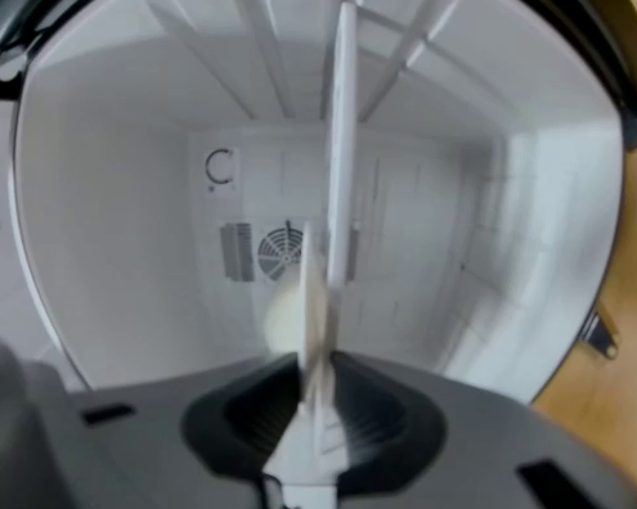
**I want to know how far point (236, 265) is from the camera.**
~26.5 centimetres.

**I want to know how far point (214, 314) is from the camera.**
~28.5 centimetres.

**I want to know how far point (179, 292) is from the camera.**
~21.4 centimetres.

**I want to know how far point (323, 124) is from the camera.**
~20.8 centimetres.

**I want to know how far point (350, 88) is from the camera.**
~7.8 centimetres.

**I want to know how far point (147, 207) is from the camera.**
~15.7 centimetres.

